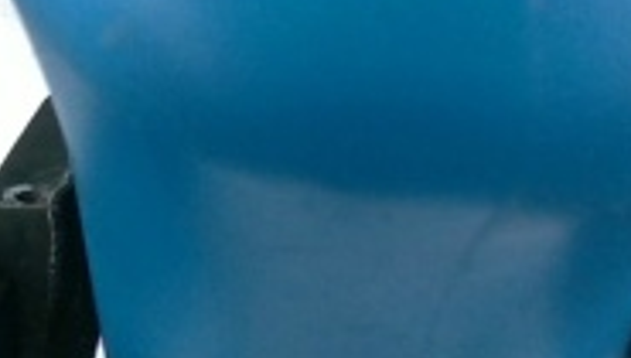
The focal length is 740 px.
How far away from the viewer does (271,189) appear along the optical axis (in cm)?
4.5

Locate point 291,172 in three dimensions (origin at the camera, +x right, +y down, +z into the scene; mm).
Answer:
(-2, 0, 44)

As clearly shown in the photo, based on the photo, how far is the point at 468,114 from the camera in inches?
1.64

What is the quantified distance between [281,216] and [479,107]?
1.4cm

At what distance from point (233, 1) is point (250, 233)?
1.6 centimetres

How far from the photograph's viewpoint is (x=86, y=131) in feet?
0.16

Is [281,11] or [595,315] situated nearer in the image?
[281,11]

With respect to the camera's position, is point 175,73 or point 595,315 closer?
point 175,73

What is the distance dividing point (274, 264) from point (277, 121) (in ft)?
0.04

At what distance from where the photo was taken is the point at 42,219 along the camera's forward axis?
0.247 ft

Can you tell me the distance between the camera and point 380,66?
40 millimetres

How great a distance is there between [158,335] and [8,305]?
0.02 metres

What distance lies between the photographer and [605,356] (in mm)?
71

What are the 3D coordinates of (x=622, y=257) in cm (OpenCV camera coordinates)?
(2.1, 0.5, 5.6)

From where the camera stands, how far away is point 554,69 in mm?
41

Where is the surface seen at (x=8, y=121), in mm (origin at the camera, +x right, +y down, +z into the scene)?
(-122, -23, 283)

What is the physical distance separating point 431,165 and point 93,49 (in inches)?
0.82

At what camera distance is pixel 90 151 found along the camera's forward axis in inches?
2.05

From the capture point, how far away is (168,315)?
6.1 cm
